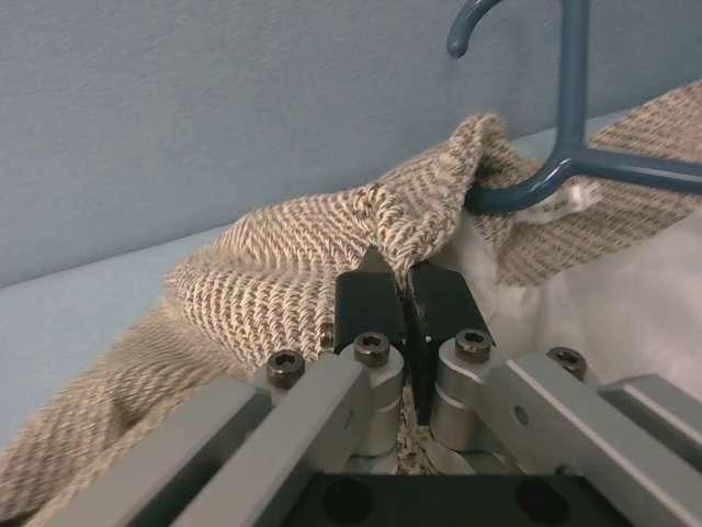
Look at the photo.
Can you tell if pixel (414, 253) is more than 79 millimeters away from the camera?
Yes.
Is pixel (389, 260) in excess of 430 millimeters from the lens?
No.
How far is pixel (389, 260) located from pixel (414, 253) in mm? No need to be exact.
Estimated: 11 millimeters.
